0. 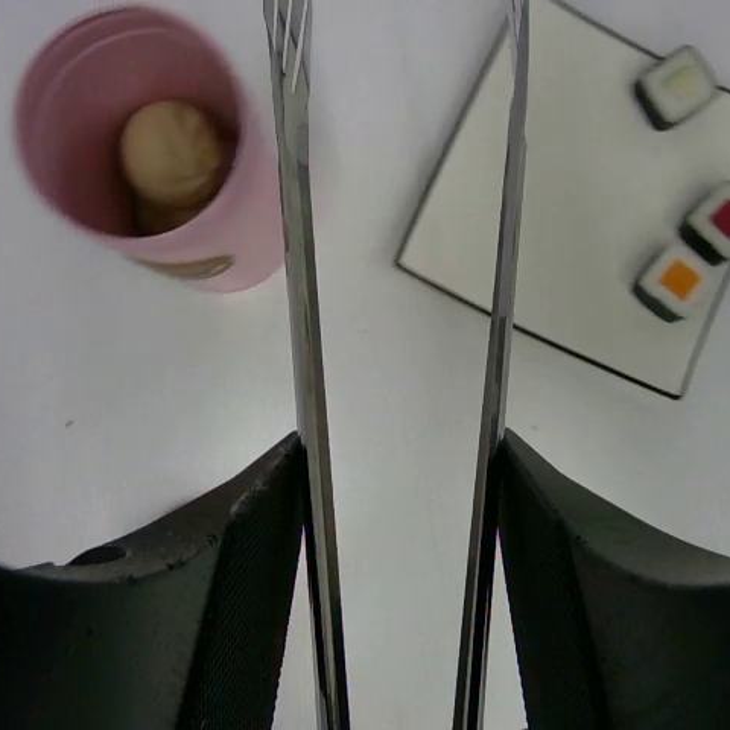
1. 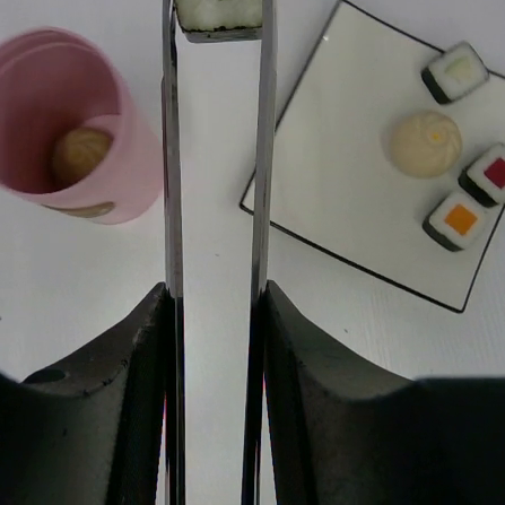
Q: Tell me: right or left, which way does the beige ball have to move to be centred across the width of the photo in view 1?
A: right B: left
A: B: left
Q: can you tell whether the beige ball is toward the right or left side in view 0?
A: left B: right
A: A: left
